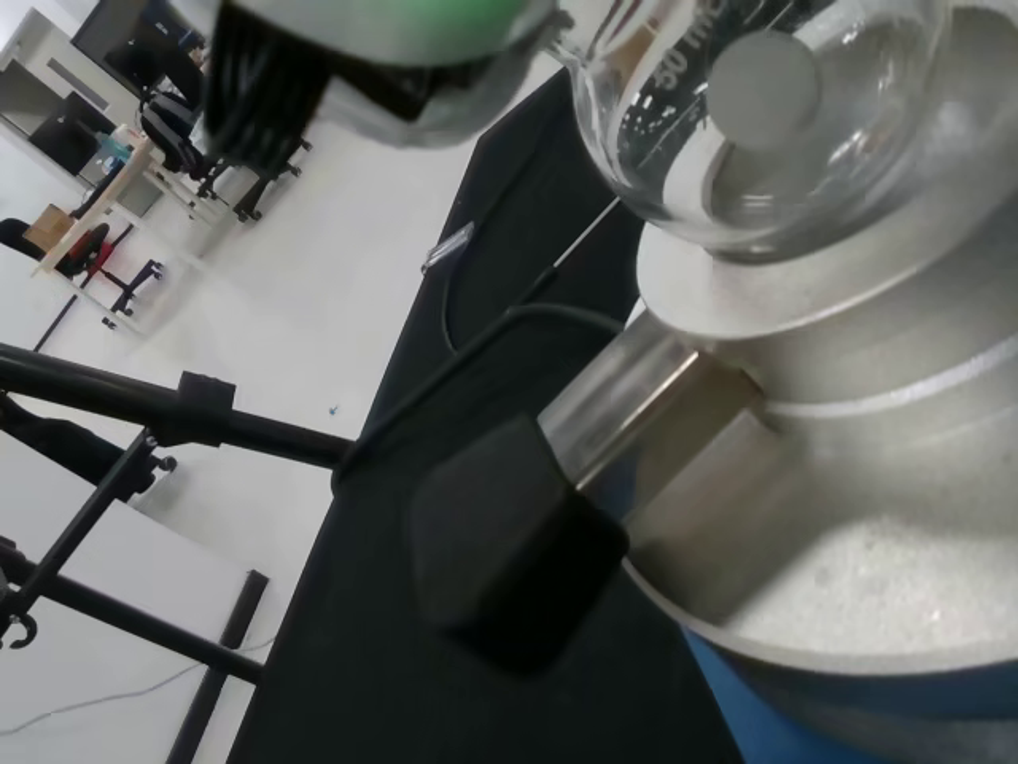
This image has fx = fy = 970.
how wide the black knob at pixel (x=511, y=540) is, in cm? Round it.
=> 3 cm.
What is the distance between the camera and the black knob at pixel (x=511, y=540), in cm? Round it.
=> 15 cm.
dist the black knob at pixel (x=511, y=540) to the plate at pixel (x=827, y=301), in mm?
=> 58 mm.
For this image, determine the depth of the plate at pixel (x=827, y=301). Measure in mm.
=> 122 mm.
